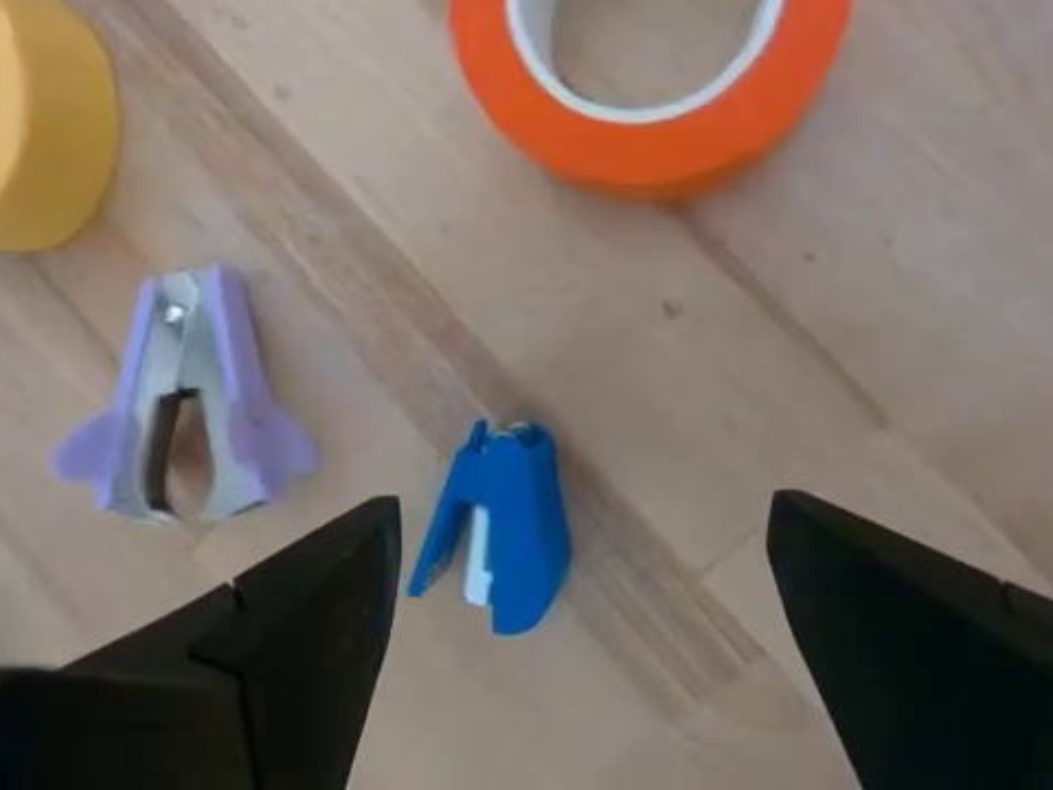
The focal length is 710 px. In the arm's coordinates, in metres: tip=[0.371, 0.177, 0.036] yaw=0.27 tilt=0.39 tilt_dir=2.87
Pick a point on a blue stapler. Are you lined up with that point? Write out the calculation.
Blue stapler: at (503, 497)
Spot straight below the gripper: (620, 471)
Gap right in the picture ≈ -0.018 m
Gap up in the picture ≈ -0.002 m
Picture right, in the arm's axes = (cos(yaw), sin(yaw)) = (cos(0.27), sin(0.27)) = (0.964, 0.267)
Picture up, in the arm's axes = (-sin(yaw), cos(yaw)) = (-0.267, 0.964)
Move = gap right · picture right + gap up · picture up = -0.018 · (0.964, 0.267) + (-0.002) · (-0.267, 0.964) = (-0.017, -0.007) m
Goal = tip + move = (0.371, 0.177) + (-0.017, -0.007) = (0.354, 0.170) m
Length of the move = √((-0.017)² + (-0.007)²) = 0.018 m
Lined up (within 0.02 m)? 0.018 < 0.02, so yes
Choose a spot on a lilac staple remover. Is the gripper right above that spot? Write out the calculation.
Lilac staple remover: at (191, 350)
Spot straight below the gripper: (620, 471)
Gap right in the picture ≈ -0.089 m
Gap up in the picture ≈ 0.022 m
Picture right, in the arm's axes = (cos(yaw), sin(yaw)) = (cos(0.27), sin(0.27)) = (0.964, 0.267)
Picture up, in the arm's axes = (-sin(yaw), cos(yaw)) = (-0.267, 0.964)
Move = gap right · picture right + gap up · picture up = -0.089 · (0.964, 0.267) + 0.022 · (-0.267, 0.964) = (-0.092, -0.003) m
Goal = tip + move = (0.371, 0.177) + (-0.092, -0.003) = (0.279, 0.174) m
Length of the move = √((-0.092)² + (-0.003)²) = 0.092 m
Lined up (within 0.02 m)? 0.092 ≥ 0.02, so no
